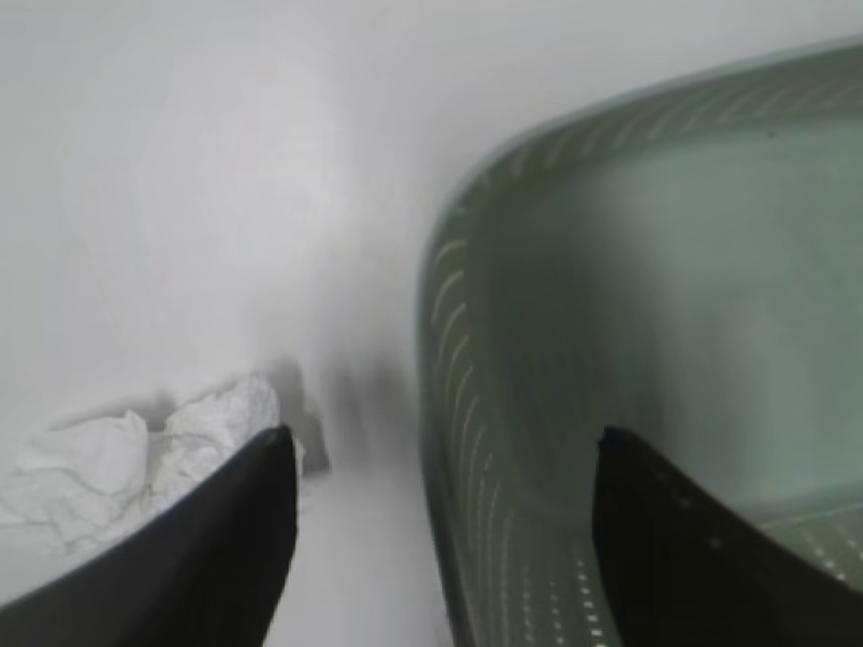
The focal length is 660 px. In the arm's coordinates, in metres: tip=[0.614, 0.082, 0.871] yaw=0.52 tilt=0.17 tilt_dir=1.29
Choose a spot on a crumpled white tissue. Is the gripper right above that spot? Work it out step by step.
Crumpled white tissue: pixel (127, 464)
Where the gripper would land: (407, 337)
Offset right in the image ≈ -0.082 m
Offset up in the image ≈ -0.031 m
Image right, in the arm's axes = (cos(yaw), sin(yaw)) = (cos(0.52), sin(0.52)) = (0.868, 0.497)
Image up, in the arm's axes = (-sin(yaw), cos(yaw)) = (-0.497, 0.868)
Move = offset right × image right + offset up × image up = -0.082 × (0.868, 0.497) + (-0.031) × (-0.497, 0.868) = (-0.056, -0.068) m
New position = tip + move = (0.614, 0.082) + (-0.056, -0.068) = (0.558, 0.014) m
Distance to move = √((-0.056)² + (-0.068)²) = 0.088 m
Lined up (within 0.02 m)? 0.088 ≥ 0.02, so no
